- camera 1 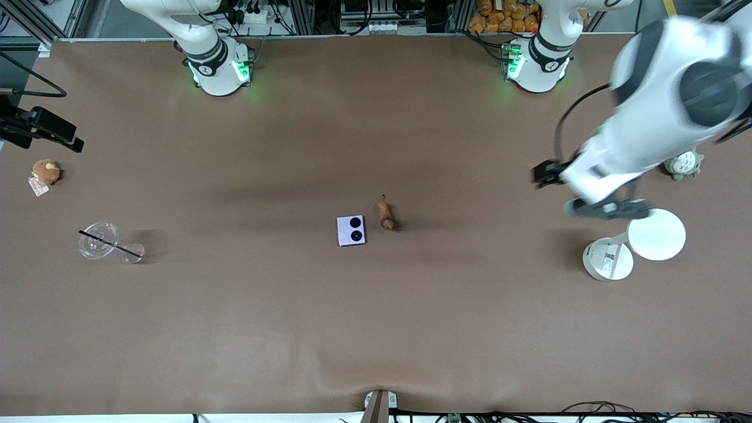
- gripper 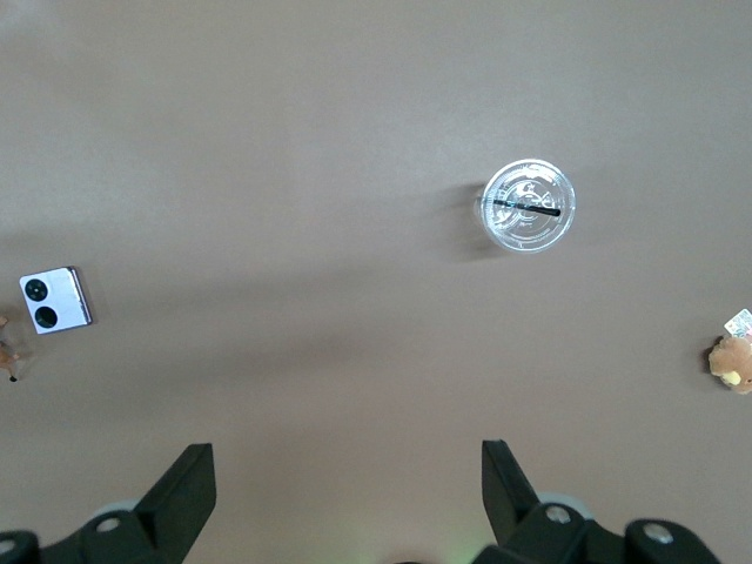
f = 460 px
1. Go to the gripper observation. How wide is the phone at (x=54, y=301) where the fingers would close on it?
~80 mm
